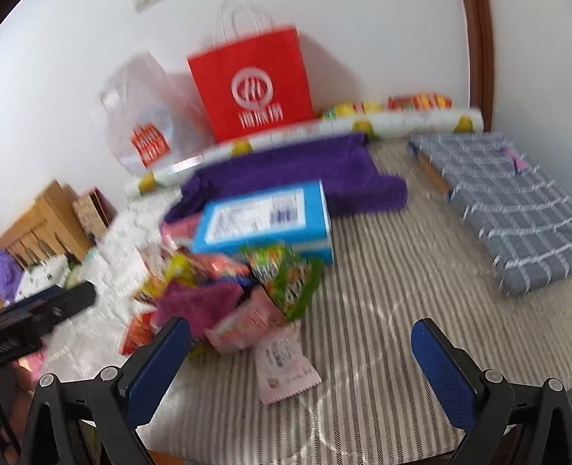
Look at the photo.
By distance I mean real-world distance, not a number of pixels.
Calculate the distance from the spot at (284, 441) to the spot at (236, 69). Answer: 0.584 m
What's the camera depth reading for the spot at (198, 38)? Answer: 0.477 m
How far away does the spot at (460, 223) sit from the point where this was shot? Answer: 0.284 m
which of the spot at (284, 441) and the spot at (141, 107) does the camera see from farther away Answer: The spot at (141, 107)
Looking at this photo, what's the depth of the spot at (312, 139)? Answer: 0.487 m
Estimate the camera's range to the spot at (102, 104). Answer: 0.426 m
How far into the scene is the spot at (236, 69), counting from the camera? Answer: 0.446 m
